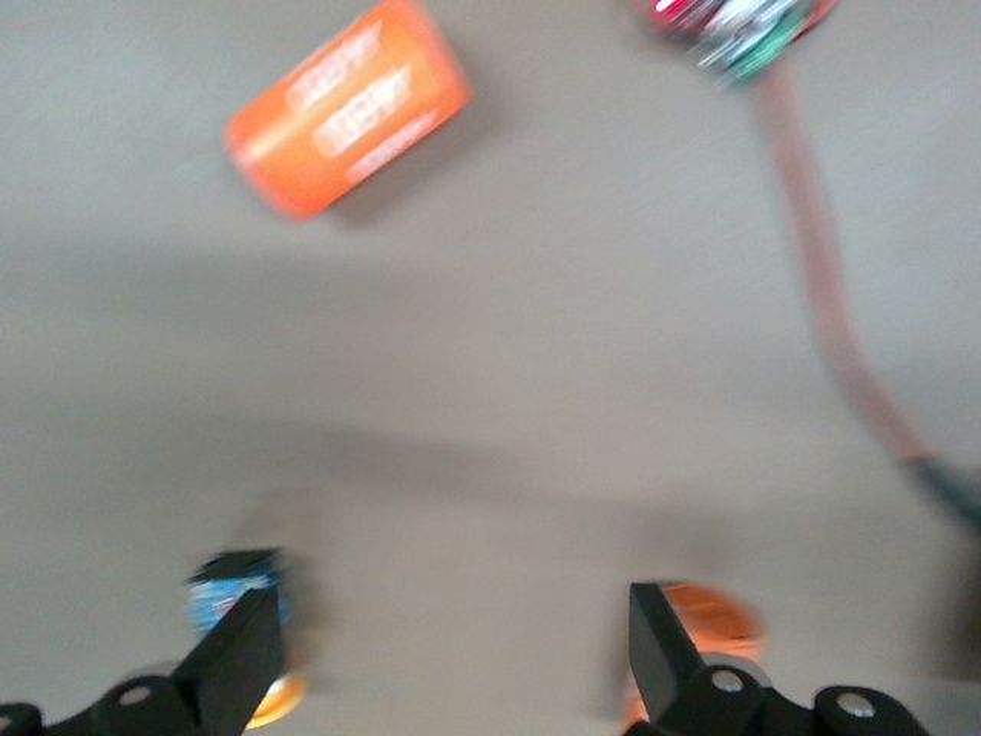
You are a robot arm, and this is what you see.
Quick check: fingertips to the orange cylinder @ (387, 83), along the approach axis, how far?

~6.3 centimeters.

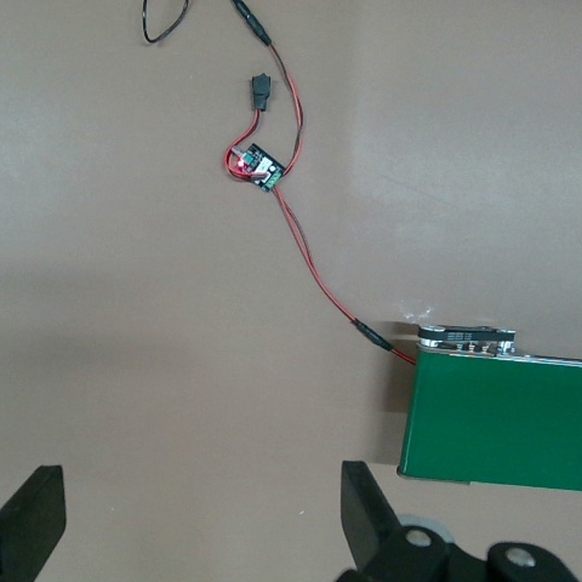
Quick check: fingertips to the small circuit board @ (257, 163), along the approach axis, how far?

~39.8 centimeters.

